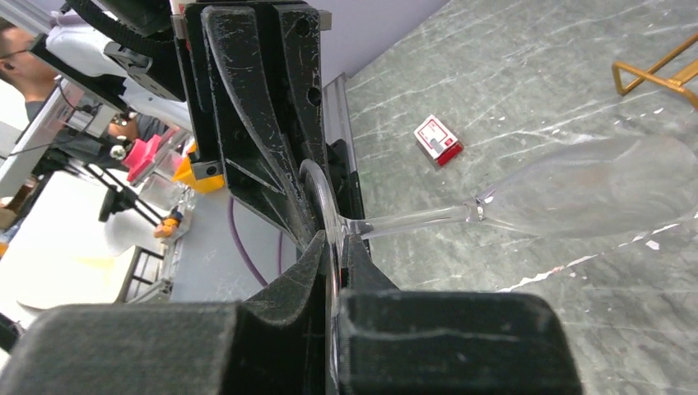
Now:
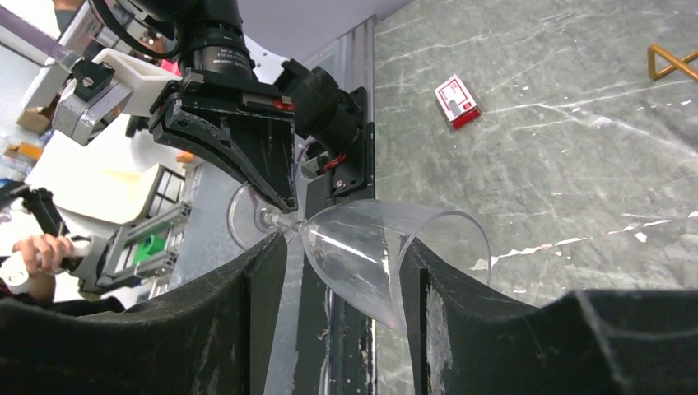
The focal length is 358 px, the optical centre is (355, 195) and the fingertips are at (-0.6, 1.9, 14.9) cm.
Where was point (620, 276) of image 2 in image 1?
[643, 289]
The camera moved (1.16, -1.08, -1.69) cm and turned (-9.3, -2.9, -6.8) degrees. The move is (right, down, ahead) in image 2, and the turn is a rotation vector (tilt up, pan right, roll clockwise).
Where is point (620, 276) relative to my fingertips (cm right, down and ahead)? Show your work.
Same point in image 1: (643, 289)
Lens distortion: small
With the camera's turn undone = (643, 289) rotated by (9.3, 2.9, 6.8) degrees = (653, 266)
Shift in x = 653 - 620 = 33 px
Pixels from centre = 653 - 355 = 298 px
Depth = (focal length × move right - pixels from centre × move ahead) / shift = (358 × 1.16 - 298 × (-1.69)) / 33 = (415.28 - (-503.62)) / 33 = 918.9 / 33 = 27.8 cm
Right of the camera ≈ 20.8 cm
Down from the camera ≈ 6.3 cm
Offset = (right, down, depth) - fingertips = (20.8, 6.3, 27.8) - (-0.6, 1.9, 14.9) = (21.4, 4.4, 12.9) cm
If I closed now, would that point be between the fingertips? no
